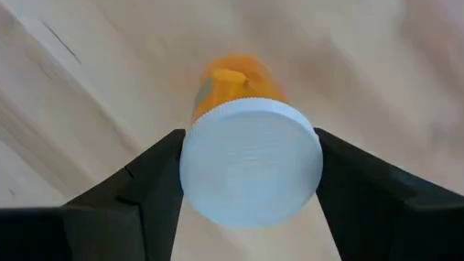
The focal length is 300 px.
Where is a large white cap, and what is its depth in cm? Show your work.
Location: (251, 165)
Edges: (180, 162), (321, 162)
Span in pixels = 321 − 180 = 141 px
Actual span ≈ 4.1 cm
Depth = focal length × actual span / span in pixels = 300 × 4.1 / 141 = 8.7 cm
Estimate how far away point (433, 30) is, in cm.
16.4
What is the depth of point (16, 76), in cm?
19.7
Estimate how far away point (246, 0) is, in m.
0.173
